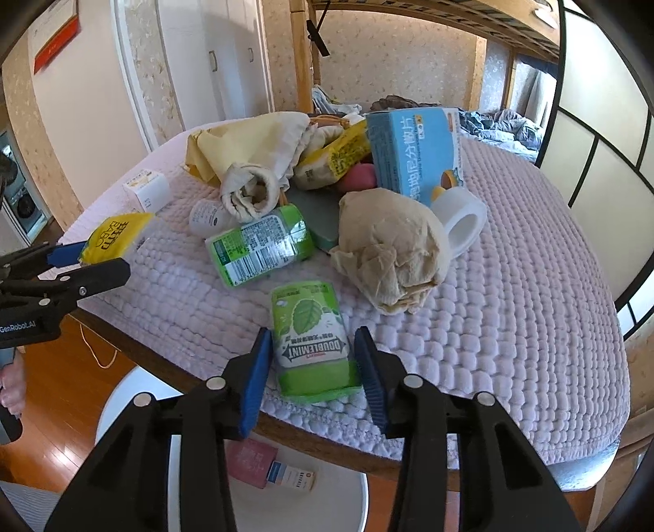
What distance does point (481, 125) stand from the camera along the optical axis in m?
1.420

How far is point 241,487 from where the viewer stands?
29.8cm

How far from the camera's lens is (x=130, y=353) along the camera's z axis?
0.139 meters

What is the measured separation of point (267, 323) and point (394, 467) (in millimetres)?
105

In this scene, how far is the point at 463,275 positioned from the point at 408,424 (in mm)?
128

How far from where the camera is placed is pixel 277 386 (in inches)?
4.74

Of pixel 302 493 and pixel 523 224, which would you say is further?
pixel 302 493

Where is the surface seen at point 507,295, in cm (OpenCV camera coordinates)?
(13.6, 1.3, 14.1)

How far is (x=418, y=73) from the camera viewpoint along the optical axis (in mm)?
1810

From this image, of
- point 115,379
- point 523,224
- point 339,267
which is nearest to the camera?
point 339,267

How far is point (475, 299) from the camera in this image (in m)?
0.142

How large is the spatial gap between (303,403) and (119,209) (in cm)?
33.0

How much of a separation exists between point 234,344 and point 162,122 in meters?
0.922

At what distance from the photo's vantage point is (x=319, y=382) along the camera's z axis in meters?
0.095

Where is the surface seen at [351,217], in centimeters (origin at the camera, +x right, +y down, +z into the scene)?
(2.0, -3.3, 13.5)

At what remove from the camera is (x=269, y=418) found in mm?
113

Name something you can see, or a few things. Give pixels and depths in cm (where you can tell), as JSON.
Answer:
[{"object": "crumpled brown paper ball", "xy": [388, 250], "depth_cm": 11.8}, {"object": "pink box", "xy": [249, 458], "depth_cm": 33.5}, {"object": "blue box", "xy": [417, 152], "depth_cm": 13.2}, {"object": "white bin", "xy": [362, 503]}, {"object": "green wipes pack", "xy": [261, 246], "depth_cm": 15.2}, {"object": "green Doublemint gum pack", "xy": [310, 327], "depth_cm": 10.9}]

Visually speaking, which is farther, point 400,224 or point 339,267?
point 339,267
